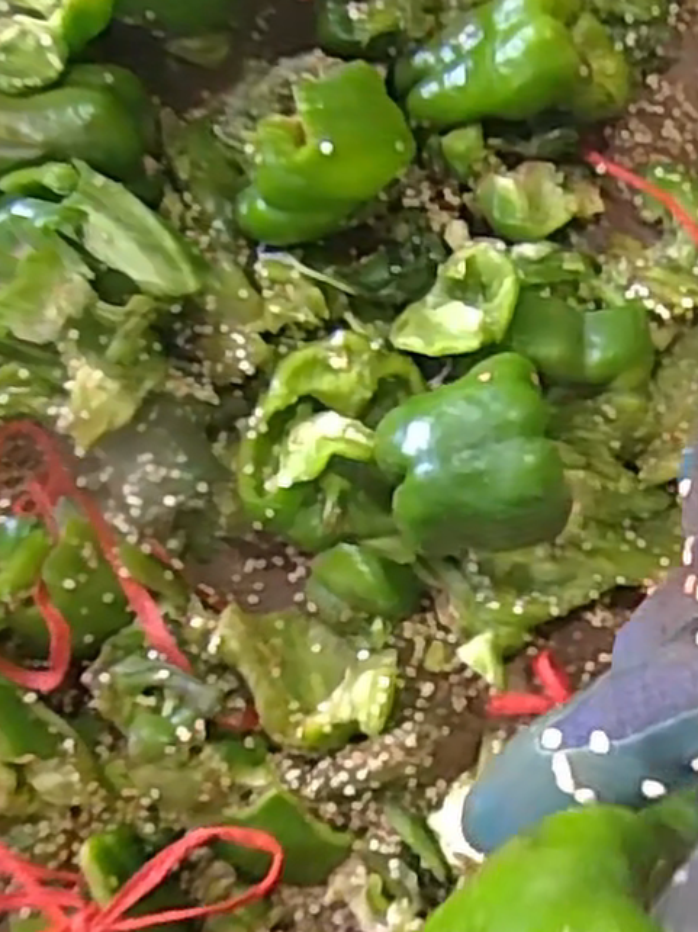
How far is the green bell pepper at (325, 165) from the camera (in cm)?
47.8
